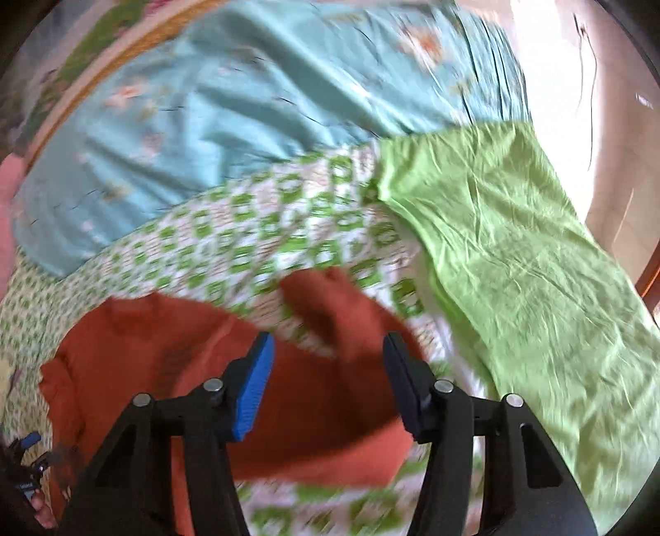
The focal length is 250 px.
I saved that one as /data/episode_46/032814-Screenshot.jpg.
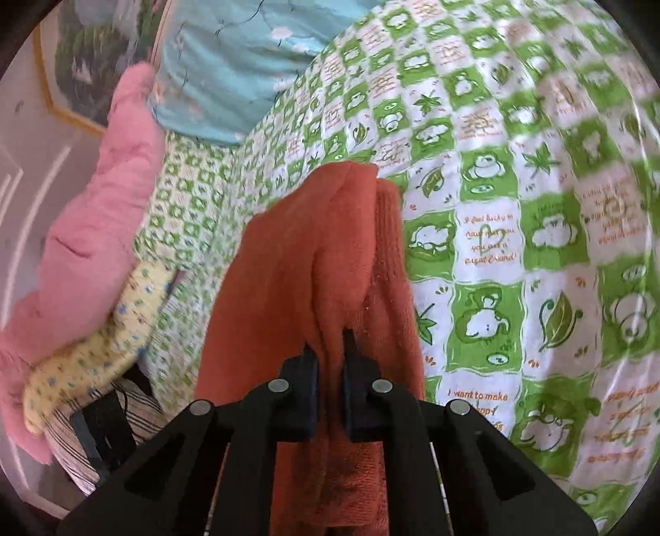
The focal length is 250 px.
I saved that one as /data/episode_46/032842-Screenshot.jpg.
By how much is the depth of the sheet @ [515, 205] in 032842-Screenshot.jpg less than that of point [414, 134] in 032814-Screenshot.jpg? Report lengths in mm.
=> 251
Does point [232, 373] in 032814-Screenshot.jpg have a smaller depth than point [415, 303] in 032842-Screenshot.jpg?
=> yes
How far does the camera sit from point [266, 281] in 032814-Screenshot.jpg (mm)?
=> 308
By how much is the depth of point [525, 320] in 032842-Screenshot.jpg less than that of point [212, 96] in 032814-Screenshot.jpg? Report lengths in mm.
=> 203
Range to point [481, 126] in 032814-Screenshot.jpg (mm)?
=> 359
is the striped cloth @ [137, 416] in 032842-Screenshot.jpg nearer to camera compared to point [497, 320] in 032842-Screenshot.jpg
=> no
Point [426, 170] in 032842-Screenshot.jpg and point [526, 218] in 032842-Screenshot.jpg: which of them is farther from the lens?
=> point [426, 170] in 032842-Screenshot.jpg
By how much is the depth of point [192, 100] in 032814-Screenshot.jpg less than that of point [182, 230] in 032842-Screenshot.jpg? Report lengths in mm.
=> 270
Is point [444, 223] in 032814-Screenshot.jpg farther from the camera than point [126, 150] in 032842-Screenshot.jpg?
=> no
